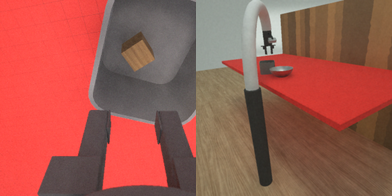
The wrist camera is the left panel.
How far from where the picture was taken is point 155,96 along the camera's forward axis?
233 mm

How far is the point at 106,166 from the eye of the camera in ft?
1.37

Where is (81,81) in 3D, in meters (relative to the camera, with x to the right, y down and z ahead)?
(-0.022, -0.025, 0.282)

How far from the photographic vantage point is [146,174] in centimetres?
42.2

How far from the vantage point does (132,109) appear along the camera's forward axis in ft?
0.67

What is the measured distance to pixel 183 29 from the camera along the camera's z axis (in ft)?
0.68

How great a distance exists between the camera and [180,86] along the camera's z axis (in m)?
0.23

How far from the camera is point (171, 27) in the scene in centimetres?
21.0

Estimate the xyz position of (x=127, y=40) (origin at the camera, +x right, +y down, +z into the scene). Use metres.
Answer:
(0.039, -0.074, 0.229)

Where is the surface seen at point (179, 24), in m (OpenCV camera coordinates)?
(0.099, -0.089, 0.206)

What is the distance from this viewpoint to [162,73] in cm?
24.9

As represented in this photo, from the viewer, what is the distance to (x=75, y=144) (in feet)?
1.25
